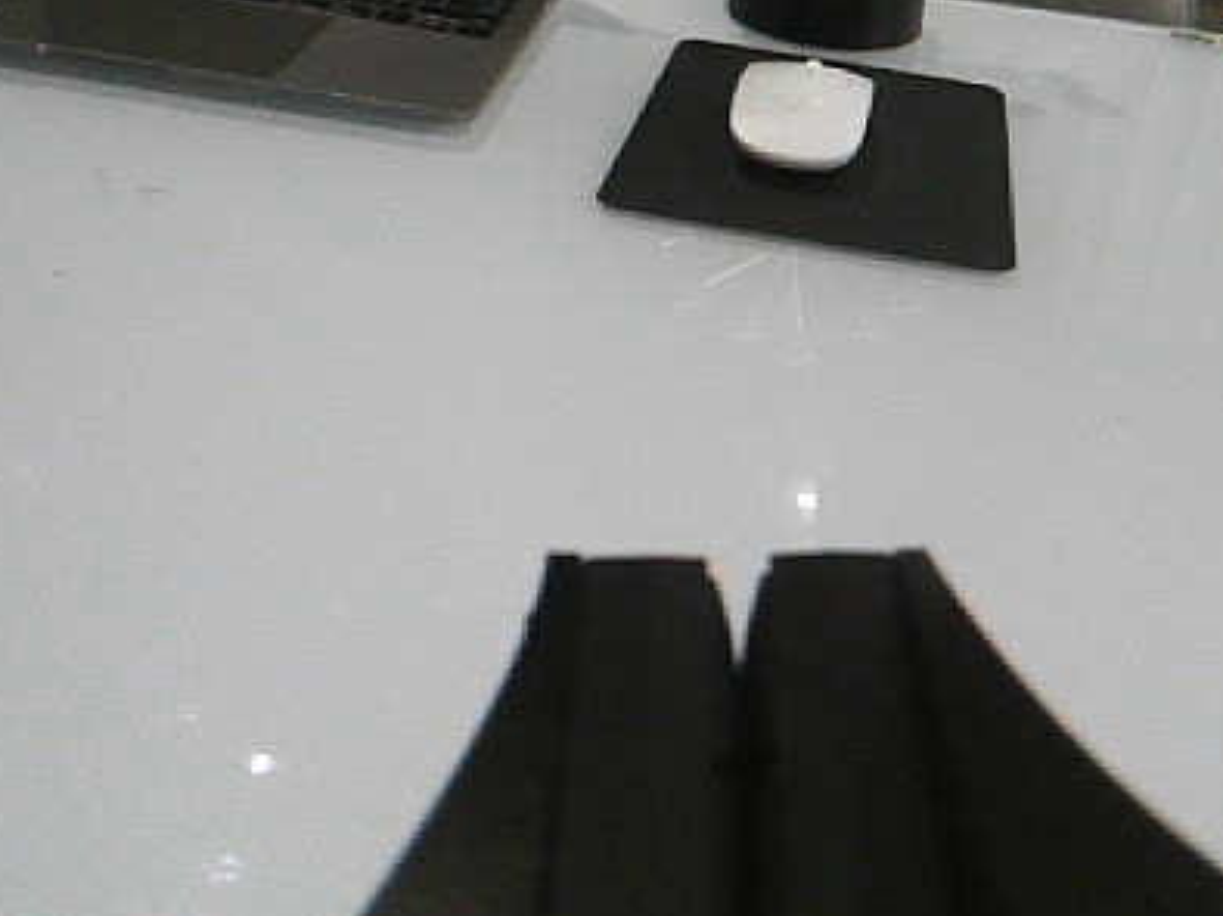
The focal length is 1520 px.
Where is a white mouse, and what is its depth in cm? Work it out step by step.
Pixel: (796, 113)
Edges: (733, 97), (865, 130)
Size in the image = sqrt((865 - 733)^2 + (130 - 97)^2) = 136 px
Actual size: about 5.8 cm
Depth = focal length * actual size / size in the image = 1520 * 5.8 / 136 = 64.8 cm
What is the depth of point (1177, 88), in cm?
80.0
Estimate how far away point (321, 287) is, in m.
0.510
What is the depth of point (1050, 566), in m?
0.423
